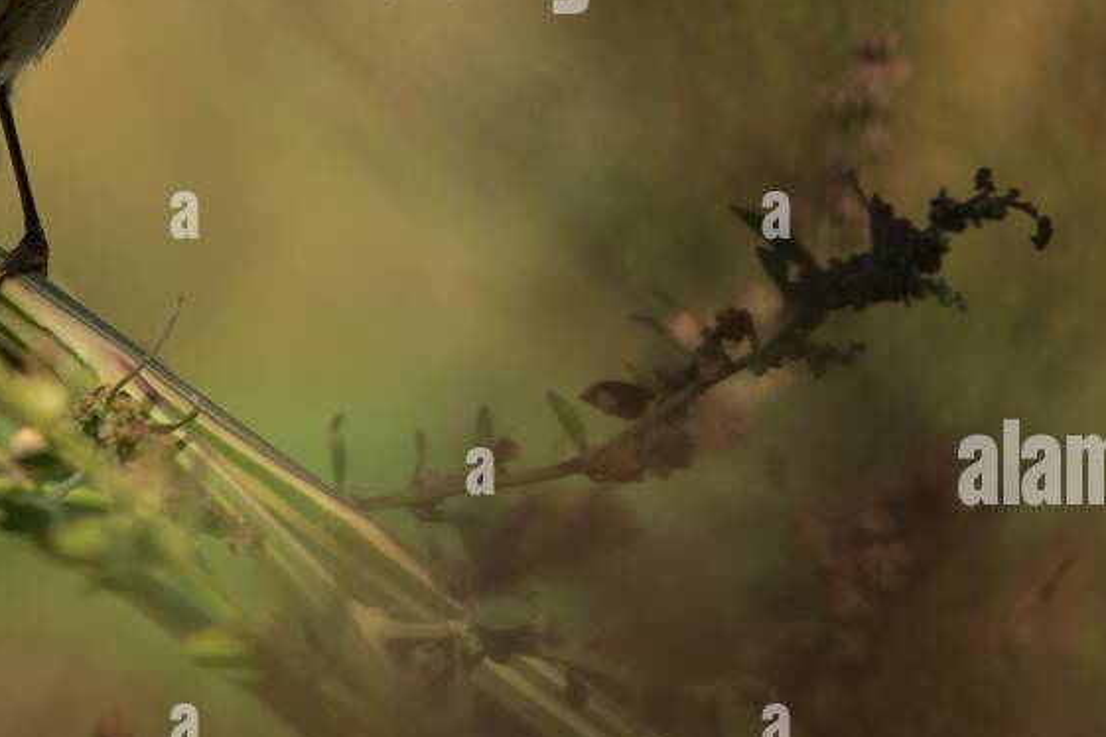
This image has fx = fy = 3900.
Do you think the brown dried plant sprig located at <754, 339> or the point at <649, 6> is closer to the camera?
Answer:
brown dried plant sprig located at <754, 339>
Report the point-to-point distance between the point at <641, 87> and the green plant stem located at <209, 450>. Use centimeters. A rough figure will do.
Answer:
33
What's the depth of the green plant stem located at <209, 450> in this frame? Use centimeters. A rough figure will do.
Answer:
53
